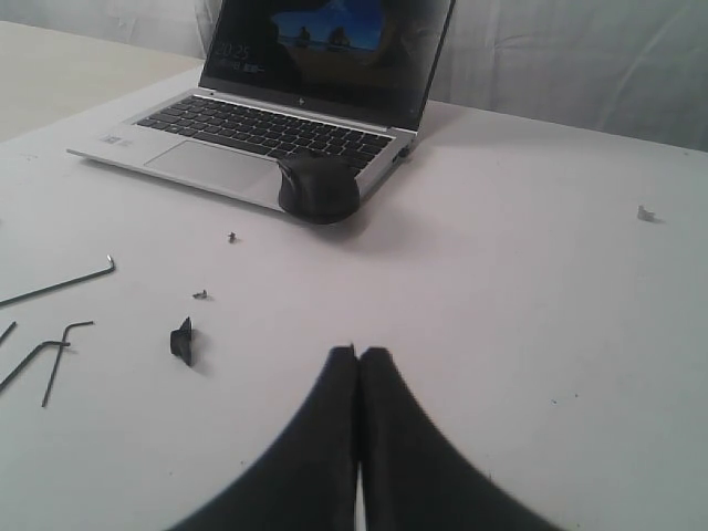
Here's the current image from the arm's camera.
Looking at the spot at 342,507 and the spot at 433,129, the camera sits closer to the spot at 342,507.
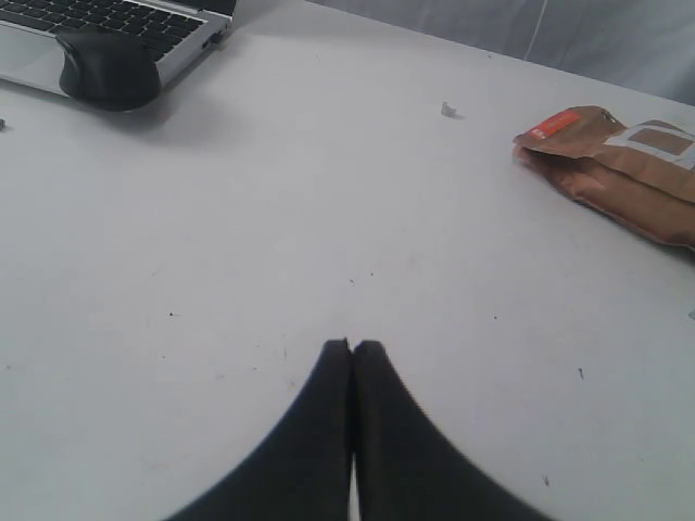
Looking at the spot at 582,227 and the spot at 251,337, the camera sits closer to the spot at 251,337.
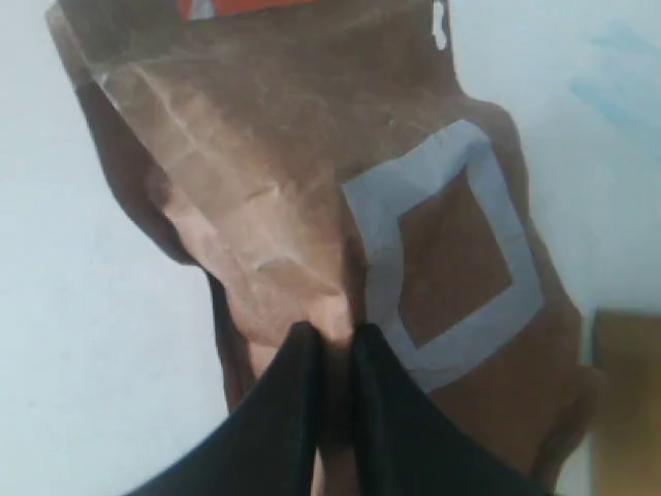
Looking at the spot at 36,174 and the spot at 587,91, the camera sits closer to the spot at 36,174.
